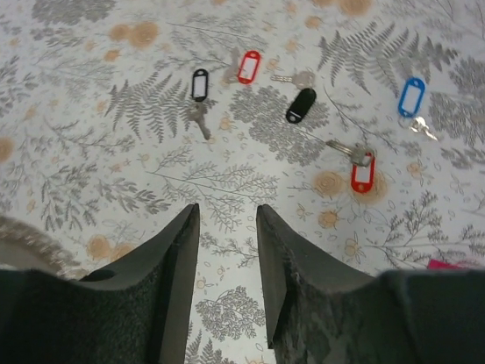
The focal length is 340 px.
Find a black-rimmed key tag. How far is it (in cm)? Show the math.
Pixel: (303, 102)
Opposite edges: (289, 122), (312, 89)
Apparent size = √((312 − 289)² + (122 − 89)²) = 40 px
Real size ≈ 4.9 cm
Distance = focal length × real size / apparent size = 340 × 4.9 / 40 = 41.7 cm
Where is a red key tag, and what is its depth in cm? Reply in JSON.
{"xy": [249, 65], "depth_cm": 43.8}
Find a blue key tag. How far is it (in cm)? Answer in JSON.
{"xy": [413, 91], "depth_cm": 38.3}
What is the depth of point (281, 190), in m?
0.387
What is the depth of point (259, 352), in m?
0.347
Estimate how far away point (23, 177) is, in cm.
47.1
